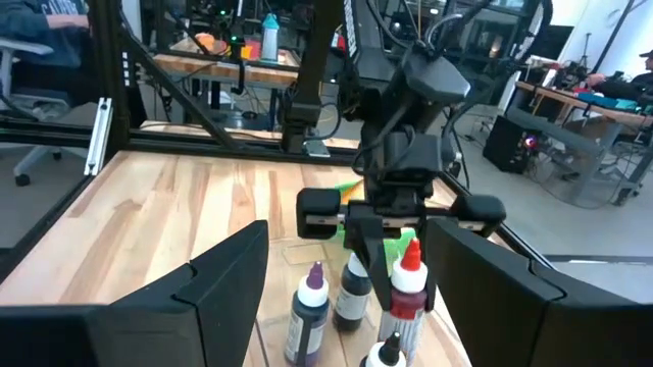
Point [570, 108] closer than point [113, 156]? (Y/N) N
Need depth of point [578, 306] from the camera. 55 mm
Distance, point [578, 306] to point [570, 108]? 4052 mm
